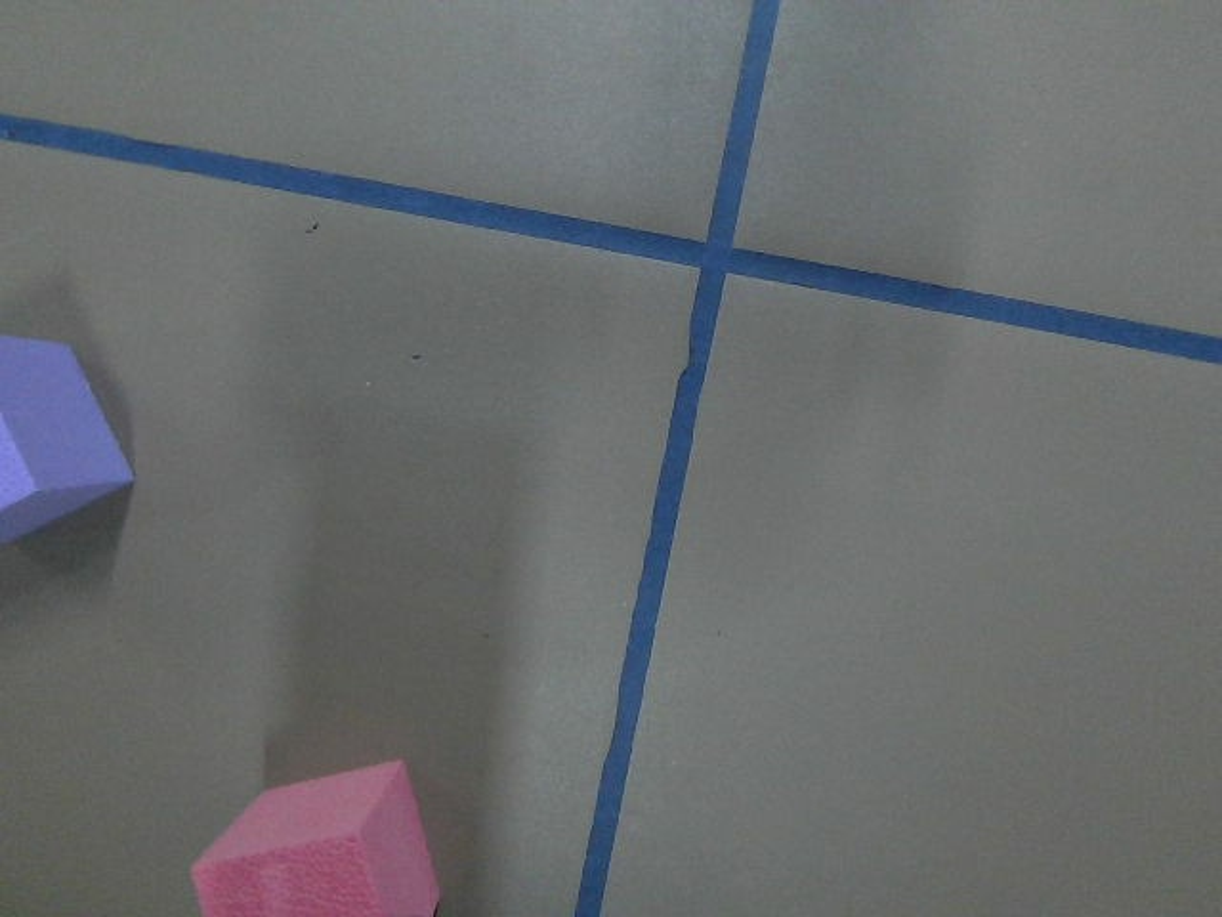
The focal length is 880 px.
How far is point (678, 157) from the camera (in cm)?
34.3
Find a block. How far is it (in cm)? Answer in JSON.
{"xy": [333, 845], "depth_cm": 29.7}
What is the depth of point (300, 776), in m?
0.360
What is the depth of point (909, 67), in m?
0.339
